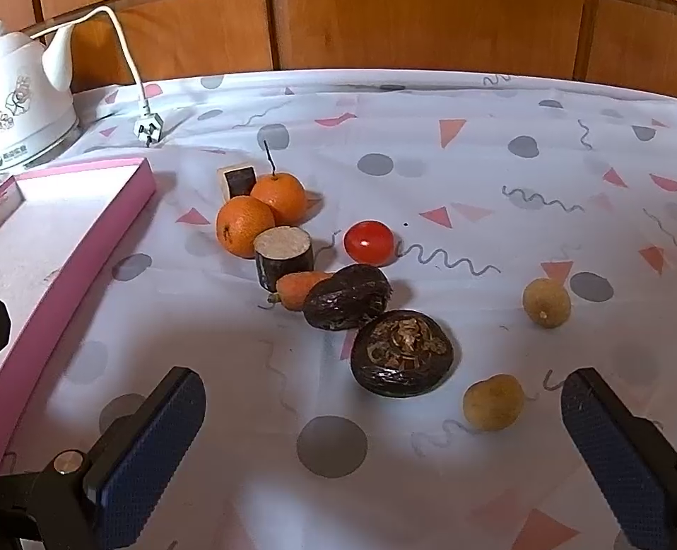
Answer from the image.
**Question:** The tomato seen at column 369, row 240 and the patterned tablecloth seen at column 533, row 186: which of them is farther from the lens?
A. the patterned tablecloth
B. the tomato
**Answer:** A

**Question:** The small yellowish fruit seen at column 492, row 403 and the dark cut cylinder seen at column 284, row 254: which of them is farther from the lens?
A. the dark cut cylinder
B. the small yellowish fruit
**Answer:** A

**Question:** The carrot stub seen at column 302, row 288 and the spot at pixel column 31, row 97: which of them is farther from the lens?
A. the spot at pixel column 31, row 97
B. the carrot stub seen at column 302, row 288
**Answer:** A

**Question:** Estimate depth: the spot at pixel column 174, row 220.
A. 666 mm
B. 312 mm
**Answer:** B

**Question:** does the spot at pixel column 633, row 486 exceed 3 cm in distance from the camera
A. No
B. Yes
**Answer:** B

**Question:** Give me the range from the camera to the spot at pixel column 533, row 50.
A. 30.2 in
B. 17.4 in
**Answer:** B

